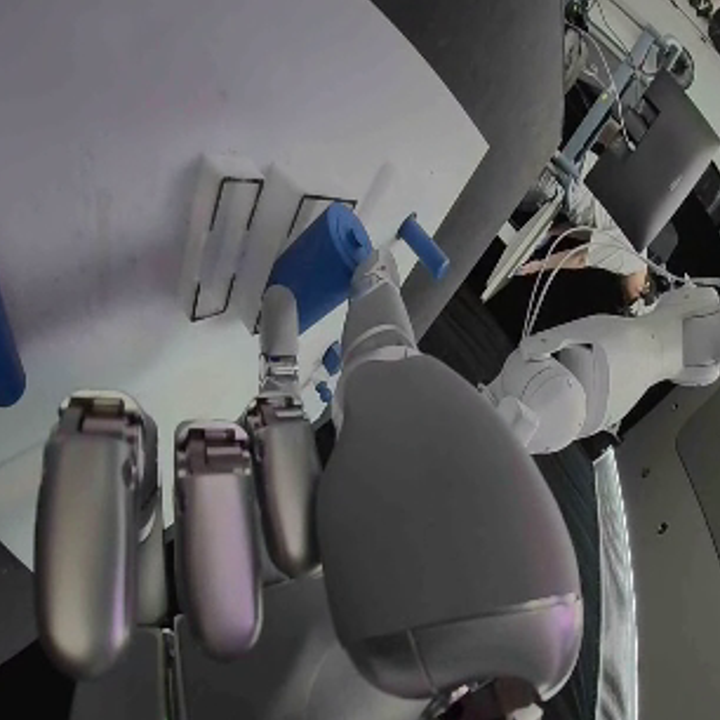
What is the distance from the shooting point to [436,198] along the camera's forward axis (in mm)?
267

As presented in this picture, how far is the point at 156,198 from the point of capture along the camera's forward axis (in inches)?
3.49

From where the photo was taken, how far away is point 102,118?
0.193ft

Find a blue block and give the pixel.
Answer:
(323, 260)

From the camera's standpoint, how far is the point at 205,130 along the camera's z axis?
0.09 metres

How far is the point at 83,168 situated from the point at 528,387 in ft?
1.23

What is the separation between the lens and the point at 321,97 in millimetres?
114

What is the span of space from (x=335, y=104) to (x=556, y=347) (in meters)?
0.33

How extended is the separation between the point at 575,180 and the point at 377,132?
1.30 m

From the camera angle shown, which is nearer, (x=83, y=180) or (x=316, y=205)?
(x=83, y=180)

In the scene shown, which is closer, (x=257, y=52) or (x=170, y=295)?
(x=257, y=52)

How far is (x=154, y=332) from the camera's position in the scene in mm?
125

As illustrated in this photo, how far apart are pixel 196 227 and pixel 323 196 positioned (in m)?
0.05

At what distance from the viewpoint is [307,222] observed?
0.13 meters

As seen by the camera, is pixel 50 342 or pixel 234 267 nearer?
pixel 50 342

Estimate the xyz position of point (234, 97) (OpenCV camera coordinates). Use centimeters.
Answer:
(-4.0, -7.1, 8.7)

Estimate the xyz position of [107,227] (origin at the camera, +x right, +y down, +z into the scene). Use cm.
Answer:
(-8.0, -3.6, 7.9)

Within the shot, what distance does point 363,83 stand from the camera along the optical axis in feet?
0.41
